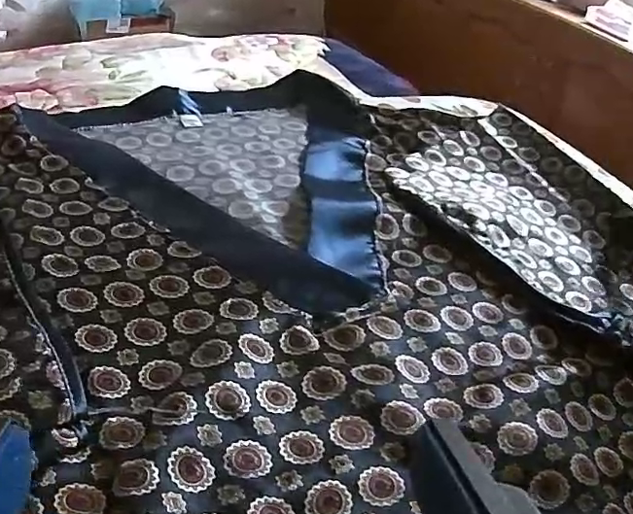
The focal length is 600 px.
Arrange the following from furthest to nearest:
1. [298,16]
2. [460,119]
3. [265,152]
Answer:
1. [298,16]
2. [460,119]
3. [265,152]

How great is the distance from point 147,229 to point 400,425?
15.0 cm

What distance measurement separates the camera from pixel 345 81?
129.9cm

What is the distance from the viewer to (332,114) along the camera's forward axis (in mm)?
432

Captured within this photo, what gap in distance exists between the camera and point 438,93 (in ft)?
6.172

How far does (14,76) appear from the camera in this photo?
1.090 metres

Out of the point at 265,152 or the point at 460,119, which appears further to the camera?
the point at 460,119

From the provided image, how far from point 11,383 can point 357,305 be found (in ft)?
0.477

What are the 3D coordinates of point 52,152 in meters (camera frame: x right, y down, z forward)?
(-0.147, -0.061, 0.313)

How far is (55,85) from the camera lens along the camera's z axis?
1.077 meters

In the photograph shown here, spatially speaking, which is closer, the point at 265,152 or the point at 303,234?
the point at 303,234

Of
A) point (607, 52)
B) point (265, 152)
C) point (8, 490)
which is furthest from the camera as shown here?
point (607, 52)

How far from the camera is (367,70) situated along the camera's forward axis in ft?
4.548

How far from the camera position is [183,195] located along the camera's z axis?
0.309m

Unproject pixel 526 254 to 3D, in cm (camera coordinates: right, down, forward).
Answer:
(11.6, -0.2, 31.9)

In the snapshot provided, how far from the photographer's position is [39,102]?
1003mm

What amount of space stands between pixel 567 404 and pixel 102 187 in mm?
247

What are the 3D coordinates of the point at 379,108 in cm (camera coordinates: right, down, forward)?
(5.1, -11.4, 45.4)

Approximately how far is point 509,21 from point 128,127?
1508 millimetres

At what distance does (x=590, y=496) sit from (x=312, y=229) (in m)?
0.182

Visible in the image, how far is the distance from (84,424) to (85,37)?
1.818 meters

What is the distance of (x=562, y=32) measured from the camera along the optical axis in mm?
1437
